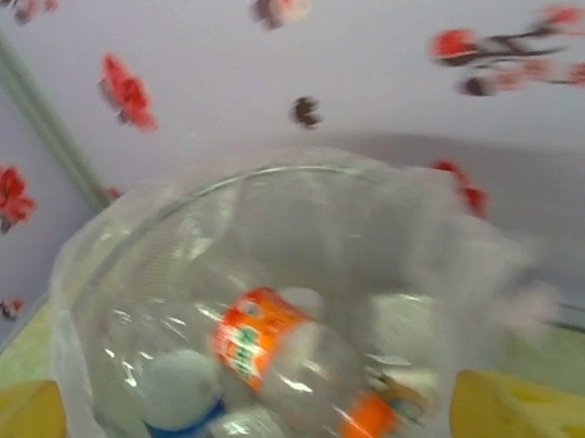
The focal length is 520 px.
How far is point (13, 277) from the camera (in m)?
0.829
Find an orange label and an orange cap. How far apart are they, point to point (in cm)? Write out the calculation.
Orange label: pixel (250, 331), depth ~ 31.6 cm
Orange cap: pixel (371, 417), depth ~ 28.6 cm
Offset across the image ~ 7.9 cm
Depth offset = 31.6 - 28.6 = 3.0 cm
Total distance = sqrt(offset across the image**2 + depth offset**2) = sqrt(7.9**2 + 3.0**2) = 8.5 cm
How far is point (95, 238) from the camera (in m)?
0.368
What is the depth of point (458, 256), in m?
0.280
